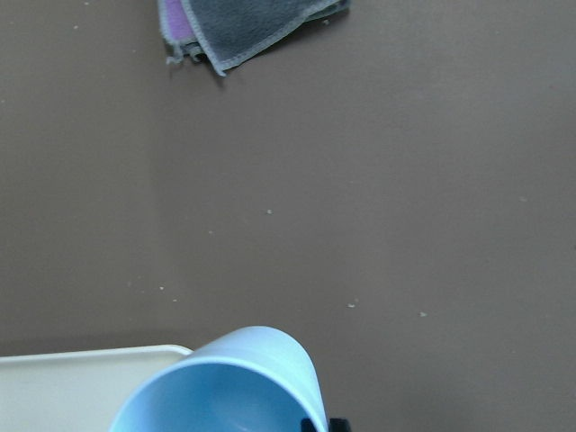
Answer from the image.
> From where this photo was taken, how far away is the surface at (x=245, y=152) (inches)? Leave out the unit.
11.5
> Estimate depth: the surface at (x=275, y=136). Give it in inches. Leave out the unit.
11.4
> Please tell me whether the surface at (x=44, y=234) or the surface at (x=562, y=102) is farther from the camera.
surface at (x=44, y=234)
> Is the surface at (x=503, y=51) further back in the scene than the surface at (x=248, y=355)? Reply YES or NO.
YES
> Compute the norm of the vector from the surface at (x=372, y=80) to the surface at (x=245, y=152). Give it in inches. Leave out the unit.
3.9
